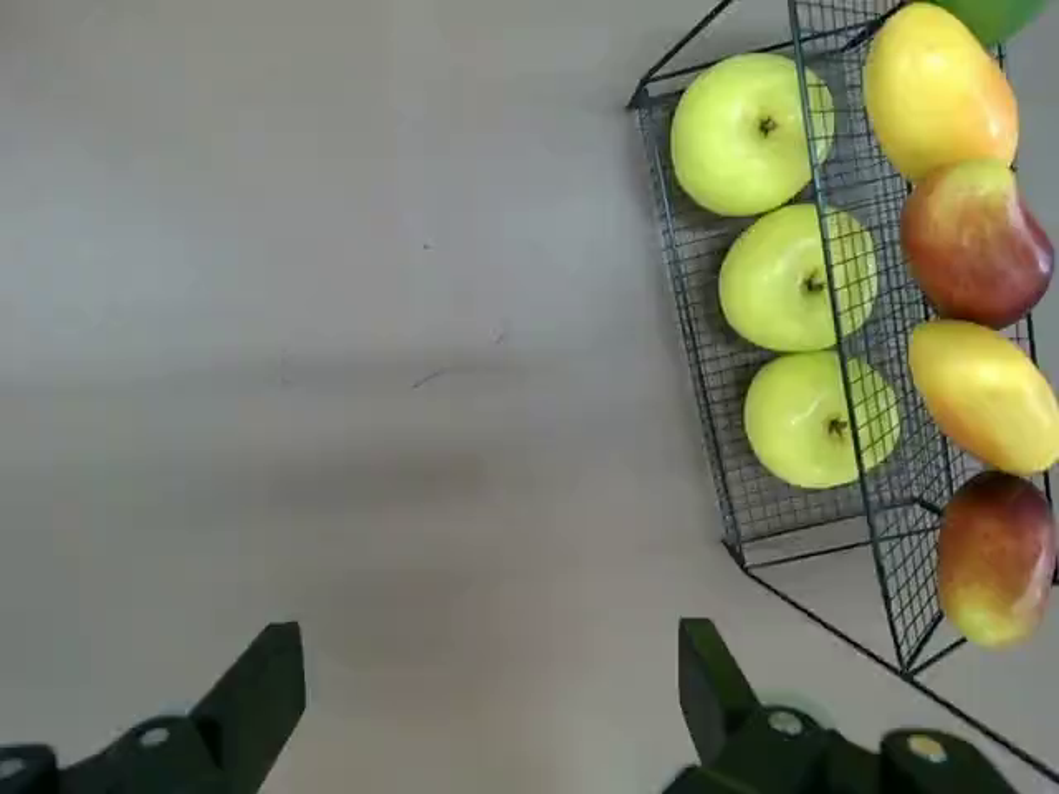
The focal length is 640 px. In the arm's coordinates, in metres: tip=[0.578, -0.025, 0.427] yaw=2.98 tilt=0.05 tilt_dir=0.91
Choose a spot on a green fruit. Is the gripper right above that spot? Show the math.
Green fruit: pixel (995, 28)
Going straight down, the gripper lands at: (535, 386)
Offset right in the picture: about 0.231 m
Offset up in the picture: about 0.206 m
Picture right, in the arm's axes = (cos(yaw), sin(yaw)) = (cos(2.98), sin(2.98)) = (-0.987, 0.161)
Picture up, in the arm's axes = (-sin(yaw), cos(yaw)) = (-0.161, -0.987)
Move = offset right * picture right + offset up * picture up = 0.231 * (-0.987, 0.161) + 0.206 * (-0.161, -0.987) = (-0.261, -0.166) m
New position = tip + move = (0.578, -0.025) + (-0.261, -0.166) = (0.317, -0.191) m
Distance to move = sqrt((-0.261)^2 + (-0.166)^2) = 0.309 m
Lined up (within 0.02 m)? 0.309 >= 0.02, so no
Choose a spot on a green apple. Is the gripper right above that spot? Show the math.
Green apple: pixel (796, 412)
Going straight down, the gripper lands at: (535, 386)
Offset right in the picture: about 0.194 m
Offset up in the picture: about -0.007 m
Picture right, in the arm's axes = (cos(yaw), sin(yaw)) = (cos(2.98), sin(2.98)) = (-0.987, 0.161)
Picture up, in the arm's axes = (-sin(yaw), cos(yaw)) = (-0.161, -0.987)
Move = offset right * picture right + offset up * picture up = 0.194 * (-0.987, 0.161) + (-0.007) * (-0.161, -0.987) = (-0.190, 0.038) m
New position = tip + move = (0.578, -0.025) + (-0.190, 0.038) = (0.388, 0.013) m
Distance to move = sqrt((-0.190)^2 + 0.038^2) = 0.194 m
Lined up (within 0.02 m)? 0.194 >= 0.02, so no
